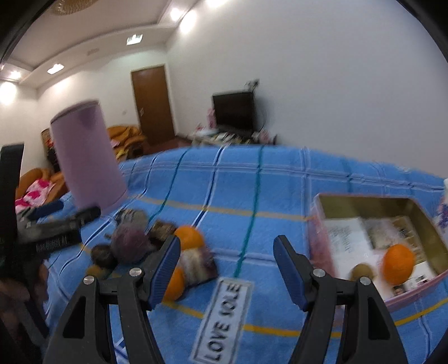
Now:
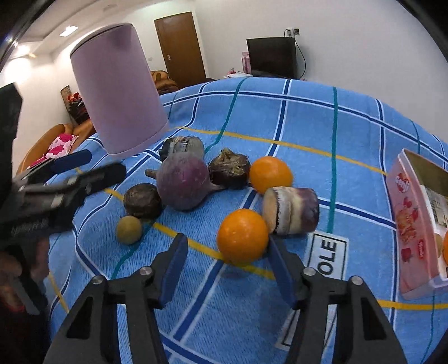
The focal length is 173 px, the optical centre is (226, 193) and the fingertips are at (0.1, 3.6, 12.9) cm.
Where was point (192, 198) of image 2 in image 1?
[134, 256]
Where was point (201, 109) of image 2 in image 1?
[151, 181]
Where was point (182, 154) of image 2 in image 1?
[126, 224]
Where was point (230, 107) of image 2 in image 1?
[172, 180]
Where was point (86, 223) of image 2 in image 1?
[64, 269]
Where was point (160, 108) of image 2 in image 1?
[119, 179]
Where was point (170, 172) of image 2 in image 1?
[118, 238]
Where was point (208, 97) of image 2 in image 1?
[156, 171]
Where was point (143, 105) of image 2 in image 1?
[106, 176]
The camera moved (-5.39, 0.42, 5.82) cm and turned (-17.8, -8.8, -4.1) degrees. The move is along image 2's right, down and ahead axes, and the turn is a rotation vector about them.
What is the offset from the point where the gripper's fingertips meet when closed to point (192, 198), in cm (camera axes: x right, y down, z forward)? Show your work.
Match in image 1: (134, 256)
Lens distortion: too large to triangulate
Depth by eye ≈ 14.2 cm
Right of the camera = (x - centre x) × depth / focal length = (192 - 226) × 14.2 / 173 = -2.8 cm
Down from the camera = (y - centre y) × depth / focal length = (198 - 193) × 14.2 / 173 = 0.4 cm
Offset = (right, down, depth) - fingertips = (-2.8, 0.4, 14.2) - (0.1, 3.6, 12.9) = (-2.9, -3.2, 1.3) cm
Would closing now pinch that exact spot? no
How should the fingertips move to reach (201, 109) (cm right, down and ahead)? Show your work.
Match in image 1: (151, 181)
Lens distortion: too large to triangulate
Depth by eye ≈ 27.3 cm
Right of the camera ≈ -4.3 cm
Down from the camera ≈ -14.5 cm
Offset = (right, down, depth) - fingertips = (-4.3, -14.5, 27.3) - (0.1, 3.6, 12.9) = (-4.4, -18.1, 14.4) cm
Would closing now pinch that exact spot? no
